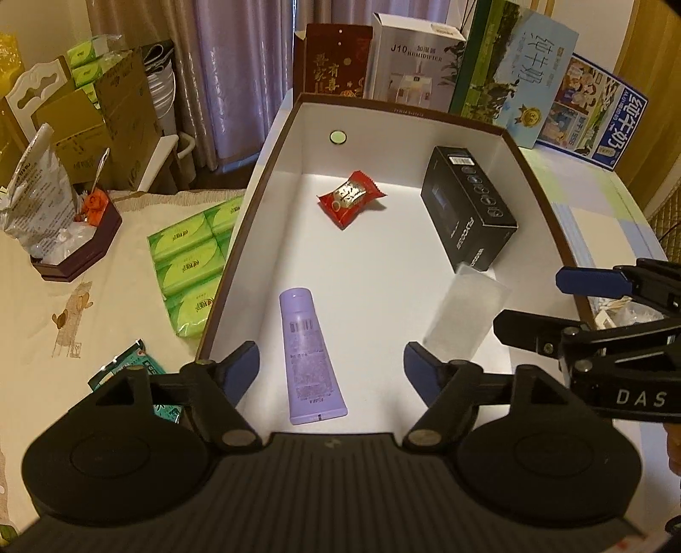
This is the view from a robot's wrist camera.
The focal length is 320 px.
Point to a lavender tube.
(308, 350)
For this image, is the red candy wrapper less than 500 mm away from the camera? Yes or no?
yes
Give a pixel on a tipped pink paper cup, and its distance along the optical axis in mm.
not in frame
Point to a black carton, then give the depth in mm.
(468, 212), 284 mm
